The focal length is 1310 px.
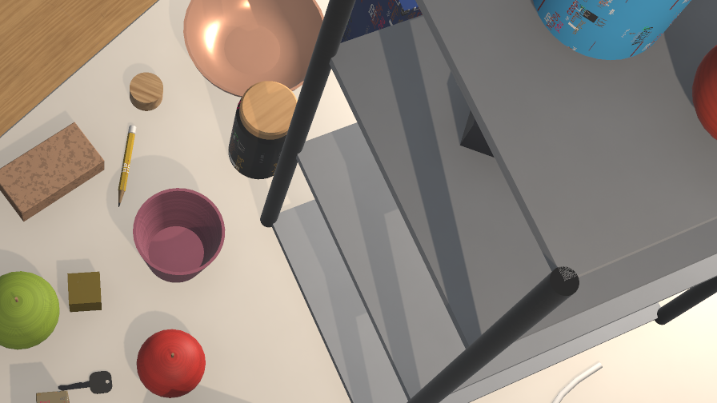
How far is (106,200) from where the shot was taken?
4.467ft

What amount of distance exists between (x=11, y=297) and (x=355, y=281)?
13.31 inches

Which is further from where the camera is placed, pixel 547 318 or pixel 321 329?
pixel 321 329

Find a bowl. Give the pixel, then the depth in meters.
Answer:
(252, 41), 1.446 meters

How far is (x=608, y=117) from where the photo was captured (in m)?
0.788

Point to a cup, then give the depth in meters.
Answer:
[178, 233], 1.359 meters

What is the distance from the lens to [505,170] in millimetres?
770

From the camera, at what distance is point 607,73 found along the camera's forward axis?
2.618 feet

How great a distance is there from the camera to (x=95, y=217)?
1354mm

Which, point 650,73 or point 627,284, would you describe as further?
point 627,284

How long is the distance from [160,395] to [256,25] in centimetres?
43.2

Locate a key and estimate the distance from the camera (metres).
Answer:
(94,383), 1.294 metres

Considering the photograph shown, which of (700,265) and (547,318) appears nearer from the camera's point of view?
(547,318)

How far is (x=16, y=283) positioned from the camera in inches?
49.21

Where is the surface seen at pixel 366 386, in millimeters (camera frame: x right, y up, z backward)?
(8, -189, -1333)

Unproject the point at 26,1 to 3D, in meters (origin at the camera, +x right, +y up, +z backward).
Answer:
(-0.554, 0.333, -2.182)

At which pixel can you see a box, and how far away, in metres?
(50,171), 1.332 metres

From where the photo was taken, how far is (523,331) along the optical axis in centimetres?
82.6

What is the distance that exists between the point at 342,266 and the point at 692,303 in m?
0.362

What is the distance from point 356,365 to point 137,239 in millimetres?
258

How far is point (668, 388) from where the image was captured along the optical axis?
4.591 feet
